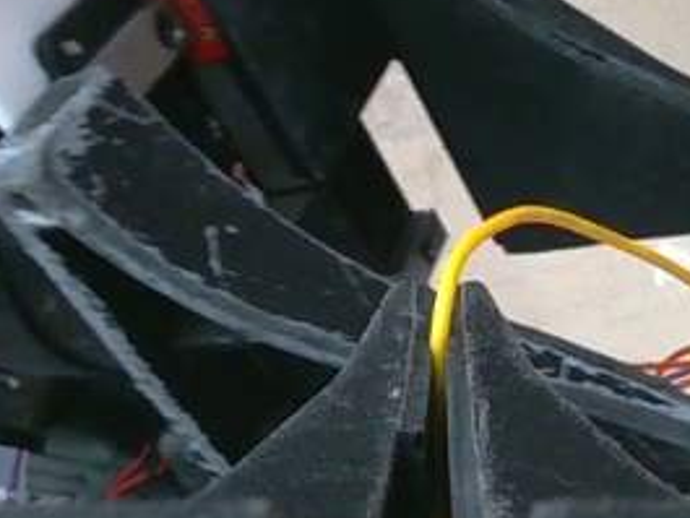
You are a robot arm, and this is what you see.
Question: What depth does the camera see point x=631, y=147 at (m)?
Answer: 0.217 meters

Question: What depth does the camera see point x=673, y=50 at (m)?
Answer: 0.449 meters

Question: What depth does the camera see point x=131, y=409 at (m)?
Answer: 0.519 meters

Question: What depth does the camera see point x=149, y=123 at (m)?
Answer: 0.154 meters

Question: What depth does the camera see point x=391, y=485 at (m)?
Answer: 0.083 meters

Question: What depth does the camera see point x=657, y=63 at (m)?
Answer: 0.212 meters

